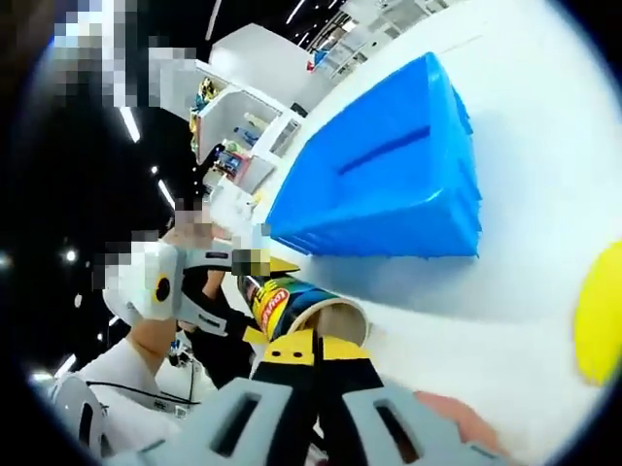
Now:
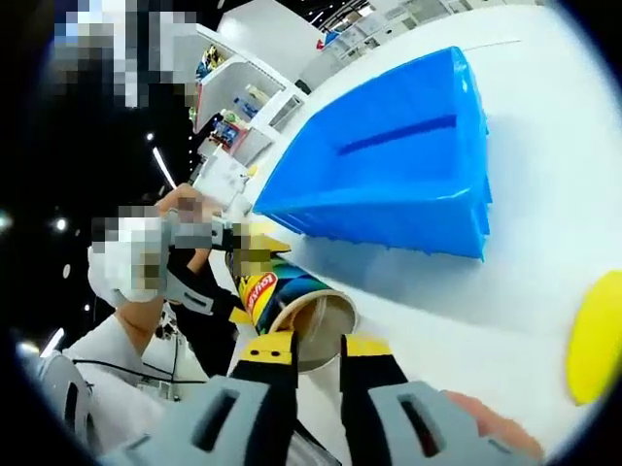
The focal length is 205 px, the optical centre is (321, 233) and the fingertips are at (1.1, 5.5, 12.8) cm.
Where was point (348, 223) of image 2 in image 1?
[348, 239]
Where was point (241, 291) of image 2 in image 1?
[255, 310]
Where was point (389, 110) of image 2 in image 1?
[379, 124]
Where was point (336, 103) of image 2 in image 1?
[330, 124]
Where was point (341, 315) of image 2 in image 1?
[351, 324]
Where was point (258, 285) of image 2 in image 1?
[271, 302]
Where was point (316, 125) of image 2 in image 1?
[314, 148]
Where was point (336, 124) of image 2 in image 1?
[333, 144]
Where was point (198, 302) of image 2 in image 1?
[212, 323]
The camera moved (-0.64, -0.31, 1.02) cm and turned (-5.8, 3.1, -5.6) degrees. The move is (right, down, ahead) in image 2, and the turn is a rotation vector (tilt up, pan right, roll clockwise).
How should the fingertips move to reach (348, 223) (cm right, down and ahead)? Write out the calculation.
In image 1: (348, 239)
Lens distortion: small
Without the rotation = (348, 239) rotated by (5.8, -3.1, 5.6) degrees = (337, 220)
Disparity in x = 337 − 348 = -11 px
Pixels from centre = 337 − 321 = 16 px
Depth = (focal length × move right − pixels from centre × move ahead) ÷ disparity = (205 × (-0.64) − 16 × 1.02) ÷ (-11) = (-131.2 − 16.32) ÷ (-11) = -147.52 ÷ (-11) = 13.4 cm
Right of the camera = (x − centre x) × depth ÷ focal length = (348 − 321) × 13.4 ÷ 205 = 1.8 cm
Down from the camera = (y − centre y) × depth ÷ focal length = (223 − 233) × 13.4 ÷ 205 = -0.7 cm
From the fingertips = (right, down, depth) − fingertips = (1.8, -0.7, 13.4) − (1.1, 5.5, 12.8) = (0.7, -6.2, 0.6) cm
Between the fingers? no
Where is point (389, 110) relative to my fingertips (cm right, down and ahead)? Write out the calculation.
In image 1: (379, 124)
Lens distortion: too large to triangulate
Estimated depth ≈ 18.9 cm
Right of the camera ≈ 7.6 cm
Down from the camera ≈ -13.8 cm
From the fingertips = (right, down, depth) − fingertips = (7.6, -13.8, 18.9) − (1.1, 5.5, 12.8) = (6.5, -19.3, 6.1) cm
Between the fingers? no
